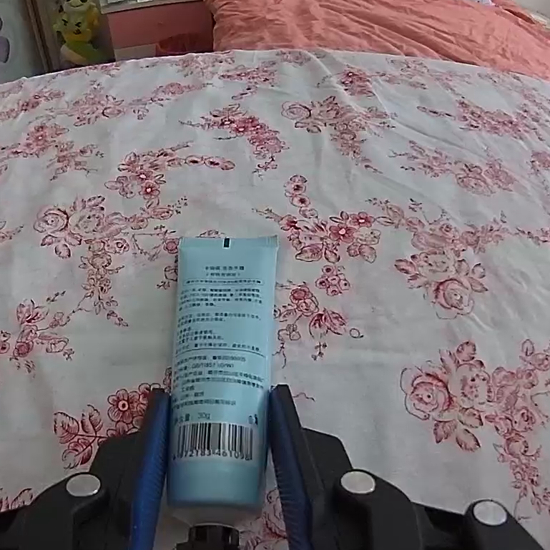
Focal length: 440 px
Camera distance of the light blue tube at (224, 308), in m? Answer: That's 0.131 meters.
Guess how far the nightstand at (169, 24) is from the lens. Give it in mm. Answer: 1546 millimeters or so.
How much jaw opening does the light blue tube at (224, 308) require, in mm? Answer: Just about 26 millimeters.
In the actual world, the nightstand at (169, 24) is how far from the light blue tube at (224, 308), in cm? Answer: ~179.7 centimeters
